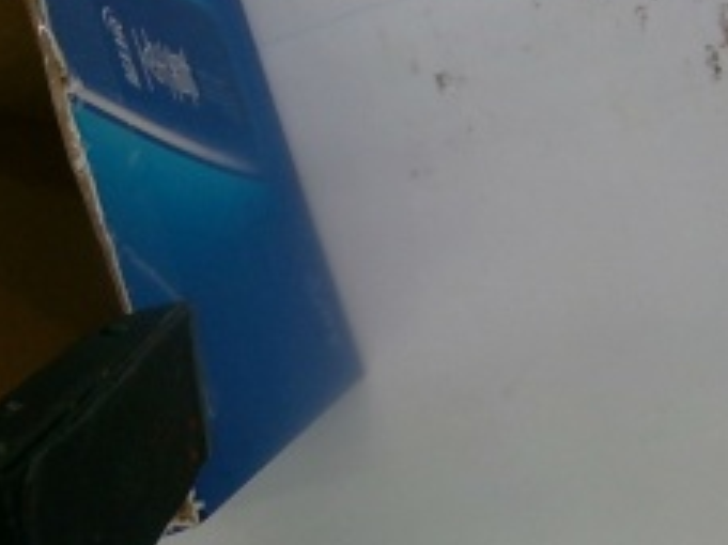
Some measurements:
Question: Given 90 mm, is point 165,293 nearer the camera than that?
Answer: no

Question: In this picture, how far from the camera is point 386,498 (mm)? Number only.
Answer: 332

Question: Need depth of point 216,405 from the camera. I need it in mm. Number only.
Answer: 190

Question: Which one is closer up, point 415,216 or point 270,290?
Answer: point 270,290

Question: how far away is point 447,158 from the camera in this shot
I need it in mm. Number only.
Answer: 311

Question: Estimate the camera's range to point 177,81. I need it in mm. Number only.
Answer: 229

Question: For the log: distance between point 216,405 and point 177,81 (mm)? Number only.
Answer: 105

